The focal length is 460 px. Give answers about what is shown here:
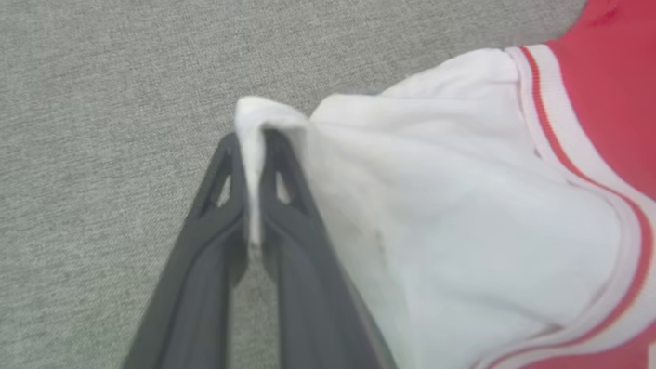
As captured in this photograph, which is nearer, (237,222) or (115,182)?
(237,222)

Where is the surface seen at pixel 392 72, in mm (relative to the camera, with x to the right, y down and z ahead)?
(26, -45, 183)

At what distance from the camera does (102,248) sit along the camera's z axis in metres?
0.15

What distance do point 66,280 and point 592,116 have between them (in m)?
0.18

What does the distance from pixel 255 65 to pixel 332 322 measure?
13.7cm

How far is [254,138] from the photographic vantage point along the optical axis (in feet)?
0.29

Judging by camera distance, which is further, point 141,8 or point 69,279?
point 141,8

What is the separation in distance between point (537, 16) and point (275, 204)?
0.582 feet

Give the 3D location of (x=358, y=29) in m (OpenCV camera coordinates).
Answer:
(0.014, -0.067, 0.191)

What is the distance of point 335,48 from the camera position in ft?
0.61

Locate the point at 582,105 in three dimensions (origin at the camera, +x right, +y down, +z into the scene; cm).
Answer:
(8.6, -2.7, 15.9)

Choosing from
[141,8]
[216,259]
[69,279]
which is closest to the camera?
[216,259]

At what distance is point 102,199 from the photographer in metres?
0.16

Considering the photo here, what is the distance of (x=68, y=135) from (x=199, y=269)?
12.6cm

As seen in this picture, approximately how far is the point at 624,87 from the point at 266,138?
141 mm

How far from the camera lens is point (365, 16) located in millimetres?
194

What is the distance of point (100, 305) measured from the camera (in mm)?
146

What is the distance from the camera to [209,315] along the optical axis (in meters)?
0.07

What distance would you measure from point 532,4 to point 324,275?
7.47 inches

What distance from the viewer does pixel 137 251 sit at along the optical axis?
0.15m

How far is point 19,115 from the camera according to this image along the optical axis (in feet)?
0.54

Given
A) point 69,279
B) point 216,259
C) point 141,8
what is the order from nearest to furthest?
point 216,259
point 69,279
point 141,8

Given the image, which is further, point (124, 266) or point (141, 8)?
point (141, 8)
